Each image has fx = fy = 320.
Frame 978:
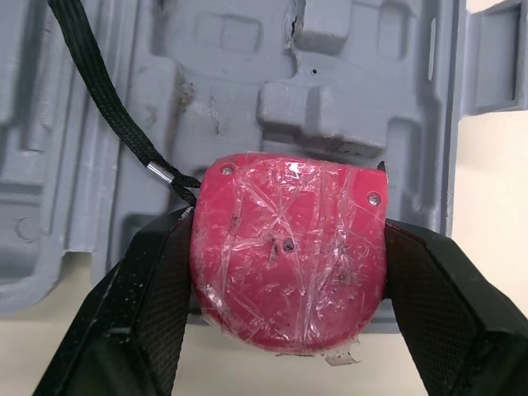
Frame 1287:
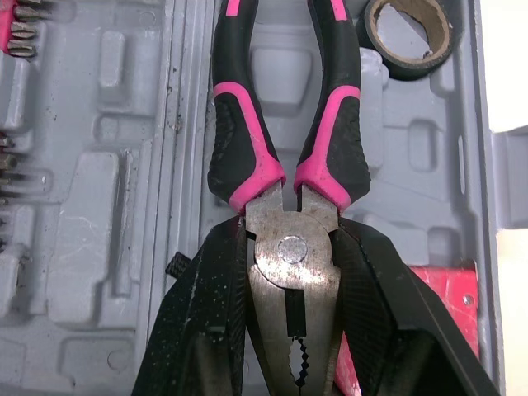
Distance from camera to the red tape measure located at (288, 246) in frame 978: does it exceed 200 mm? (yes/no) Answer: no
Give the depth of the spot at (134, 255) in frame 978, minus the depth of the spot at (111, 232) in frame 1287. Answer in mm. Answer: -47 mm
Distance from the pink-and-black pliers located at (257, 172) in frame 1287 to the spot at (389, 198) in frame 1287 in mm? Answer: roughly 68 mm
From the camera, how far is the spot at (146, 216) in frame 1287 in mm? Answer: roughly 115 mm
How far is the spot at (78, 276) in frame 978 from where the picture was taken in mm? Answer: roughly 112 mm
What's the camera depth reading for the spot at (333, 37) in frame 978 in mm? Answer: roughly 114 mm
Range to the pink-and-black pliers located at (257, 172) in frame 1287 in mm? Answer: roughly 91 mm
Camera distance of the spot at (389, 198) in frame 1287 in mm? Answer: roughly 133 mm
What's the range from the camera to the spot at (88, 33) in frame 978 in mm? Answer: roughly 91 mm
